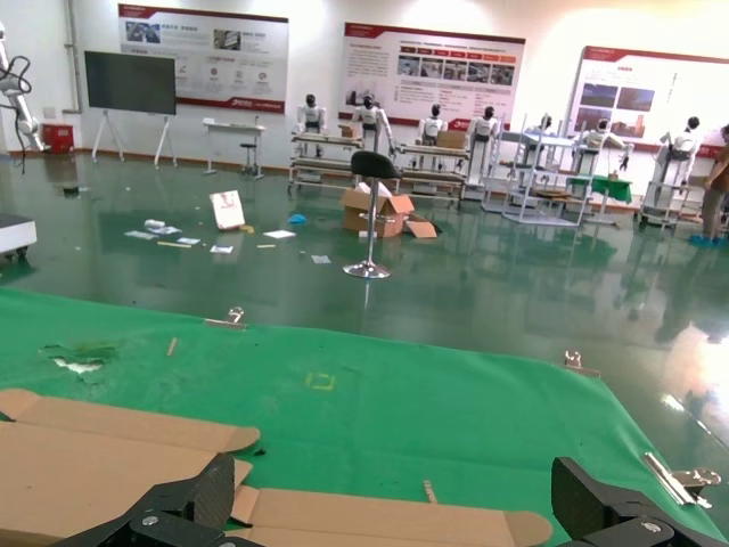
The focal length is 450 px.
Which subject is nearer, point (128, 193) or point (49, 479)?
point (49, 479)

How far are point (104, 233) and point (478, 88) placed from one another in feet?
14.884

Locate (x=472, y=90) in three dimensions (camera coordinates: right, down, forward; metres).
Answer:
(1.327, -2.344, 5.606)

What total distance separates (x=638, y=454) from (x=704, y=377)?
216.2cm

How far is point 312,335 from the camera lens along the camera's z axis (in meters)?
0.768

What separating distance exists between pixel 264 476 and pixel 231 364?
23.5 centimetres

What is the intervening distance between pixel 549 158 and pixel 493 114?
0.877 meters

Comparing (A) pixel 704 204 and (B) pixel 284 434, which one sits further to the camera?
(A) pixel 704 204

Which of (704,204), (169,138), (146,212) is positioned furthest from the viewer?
(169,138)

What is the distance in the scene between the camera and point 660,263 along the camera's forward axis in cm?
410.4

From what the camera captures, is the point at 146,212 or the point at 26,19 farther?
the point at 26,19

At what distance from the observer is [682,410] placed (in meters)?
1.917

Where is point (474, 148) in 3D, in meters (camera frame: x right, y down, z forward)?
(1.340, -1.592, 5.556)

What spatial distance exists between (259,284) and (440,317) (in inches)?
46.96

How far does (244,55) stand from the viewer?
5418 mm

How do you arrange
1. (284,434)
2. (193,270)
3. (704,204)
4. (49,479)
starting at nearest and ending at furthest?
(49,479) → (284,434) → (193,270) → (704,204)

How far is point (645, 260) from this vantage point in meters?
4.187

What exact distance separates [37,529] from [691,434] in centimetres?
213.7

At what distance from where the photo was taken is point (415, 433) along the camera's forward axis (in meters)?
0.548

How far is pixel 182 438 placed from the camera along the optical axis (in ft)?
1.617

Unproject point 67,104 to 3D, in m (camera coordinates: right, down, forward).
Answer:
(-3.899, -2.244, 5.750)

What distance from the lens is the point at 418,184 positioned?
18.461ft

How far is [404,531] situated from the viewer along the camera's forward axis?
1.324 feet
